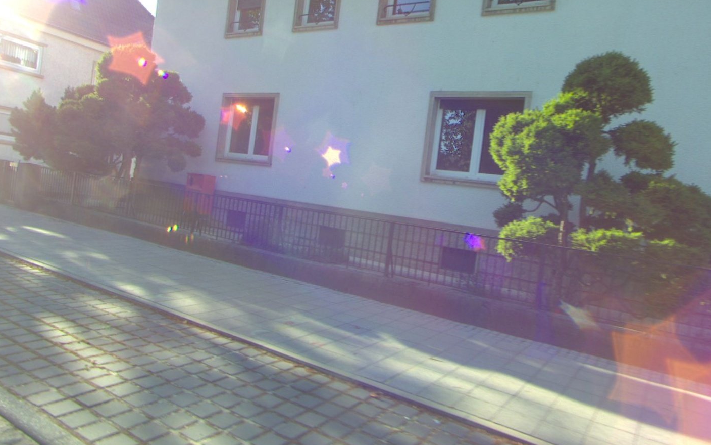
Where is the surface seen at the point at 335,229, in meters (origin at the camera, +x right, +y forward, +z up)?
(-0.43, 11.10, -0.16)

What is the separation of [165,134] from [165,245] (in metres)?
3.44

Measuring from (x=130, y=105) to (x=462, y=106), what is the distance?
7.20 metres

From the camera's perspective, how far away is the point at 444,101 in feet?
32.6

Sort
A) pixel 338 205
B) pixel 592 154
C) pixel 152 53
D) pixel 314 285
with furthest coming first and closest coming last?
pixel 152 53 → pixel 338 205 → pixel 314 285 → pixel 592 154

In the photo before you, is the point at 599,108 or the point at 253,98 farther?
the point at 253,98

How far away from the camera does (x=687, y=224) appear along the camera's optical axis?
574 centimetres

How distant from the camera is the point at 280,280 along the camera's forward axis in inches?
302

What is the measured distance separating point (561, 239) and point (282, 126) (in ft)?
24.9

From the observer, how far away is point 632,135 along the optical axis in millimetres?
5844

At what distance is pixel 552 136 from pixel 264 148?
34.8ft

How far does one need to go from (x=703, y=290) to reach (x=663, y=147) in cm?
175

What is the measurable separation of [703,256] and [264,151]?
12.1 m

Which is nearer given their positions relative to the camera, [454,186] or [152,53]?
[454,186]

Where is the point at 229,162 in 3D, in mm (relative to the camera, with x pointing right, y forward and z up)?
(-3243, 13032, 1509)

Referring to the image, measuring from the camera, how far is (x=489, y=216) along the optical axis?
30.1ft

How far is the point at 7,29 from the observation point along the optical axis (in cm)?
2190

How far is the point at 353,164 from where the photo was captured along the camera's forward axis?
1090cm

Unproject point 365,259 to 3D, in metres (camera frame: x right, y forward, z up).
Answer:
(0.23, 10.46, -0.74)

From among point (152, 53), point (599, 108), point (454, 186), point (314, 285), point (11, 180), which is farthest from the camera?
point (11, 180)

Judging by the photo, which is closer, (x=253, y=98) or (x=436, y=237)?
(x=436, y=237)

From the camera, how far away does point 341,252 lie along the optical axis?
9.45 m

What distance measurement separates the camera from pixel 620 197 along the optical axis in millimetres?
5501
